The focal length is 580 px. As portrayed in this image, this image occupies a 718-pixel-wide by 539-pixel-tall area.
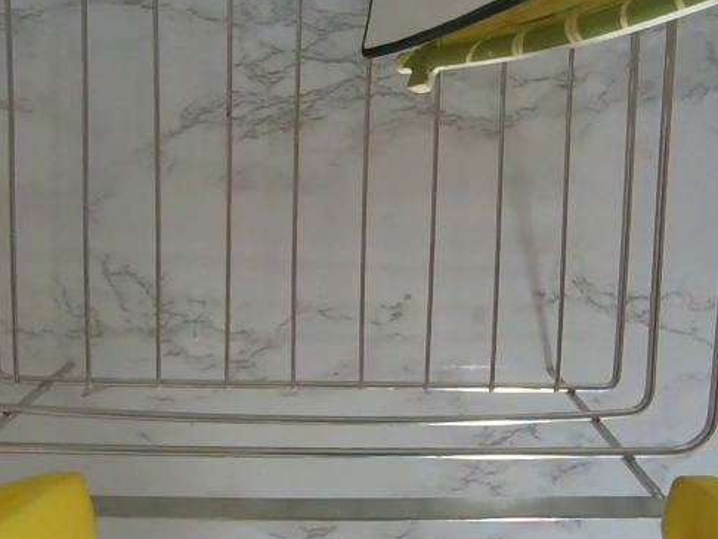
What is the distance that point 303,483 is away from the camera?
288 millimetres

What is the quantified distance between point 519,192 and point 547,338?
74mm

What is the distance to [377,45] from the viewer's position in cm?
23.4

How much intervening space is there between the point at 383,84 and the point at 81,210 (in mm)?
154

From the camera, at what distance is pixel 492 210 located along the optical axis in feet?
0.928

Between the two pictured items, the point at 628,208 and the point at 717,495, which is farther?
the point at 628,208

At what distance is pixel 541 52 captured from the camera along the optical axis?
19.7 cm

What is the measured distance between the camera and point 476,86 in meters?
0.279

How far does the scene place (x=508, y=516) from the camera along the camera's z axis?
0.173 metres

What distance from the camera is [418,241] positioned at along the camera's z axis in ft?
0.927

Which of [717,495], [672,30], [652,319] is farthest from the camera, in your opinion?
[672,30]

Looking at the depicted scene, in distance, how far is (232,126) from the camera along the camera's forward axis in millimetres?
277

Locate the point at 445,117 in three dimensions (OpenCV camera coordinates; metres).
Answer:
(0.042, -0.073, 0.279)

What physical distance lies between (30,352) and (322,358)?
0.140 m

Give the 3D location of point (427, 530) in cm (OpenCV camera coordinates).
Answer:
(3.5, 13.3, 29.2)

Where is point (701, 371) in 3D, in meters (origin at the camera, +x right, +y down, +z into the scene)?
(0.176, 0.052, 0.291)

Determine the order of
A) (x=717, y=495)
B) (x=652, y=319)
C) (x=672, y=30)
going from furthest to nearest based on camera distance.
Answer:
(x=672, y=30)
(x=652, y=319)
(x=717, y=495)

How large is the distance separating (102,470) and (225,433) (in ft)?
0.205

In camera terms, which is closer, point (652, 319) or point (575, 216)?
point (652, 319)

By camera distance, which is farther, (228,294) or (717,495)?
(228,294)

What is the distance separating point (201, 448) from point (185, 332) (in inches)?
2.23

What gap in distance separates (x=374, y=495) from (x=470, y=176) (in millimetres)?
165

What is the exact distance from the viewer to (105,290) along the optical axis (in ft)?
0.916
